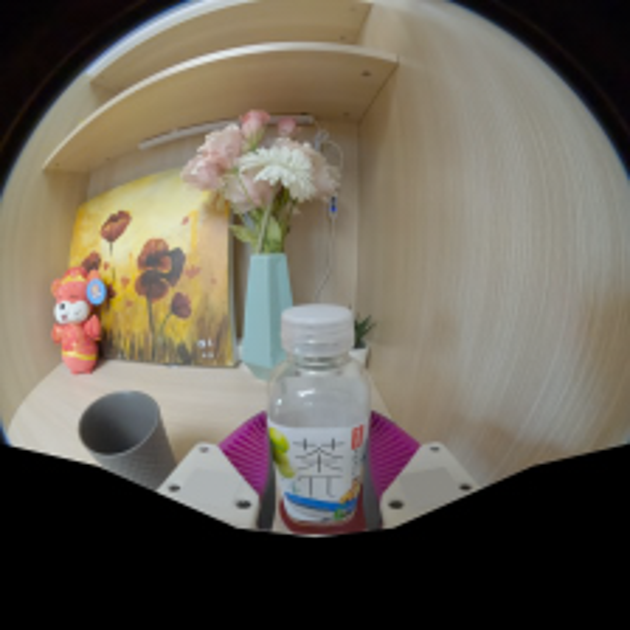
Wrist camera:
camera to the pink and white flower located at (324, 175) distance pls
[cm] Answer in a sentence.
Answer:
The depth is 34 cm.
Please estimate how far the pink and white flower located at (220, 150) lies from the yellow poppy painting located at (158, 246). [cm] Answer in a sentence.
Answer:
They're about 24 cm apart.
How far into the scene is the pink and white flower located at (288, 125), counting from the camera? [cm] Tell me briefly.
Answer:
Close to 30 cm.
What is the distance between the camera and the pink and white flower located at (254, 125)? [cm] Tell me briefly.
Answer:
Looks like 25 cm.
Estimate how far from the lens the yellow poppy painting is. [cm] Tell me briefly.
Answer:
Somewhere near 39 cm.
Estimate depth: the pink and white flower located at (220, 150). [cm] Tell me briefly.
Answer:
Close to 25 cm.
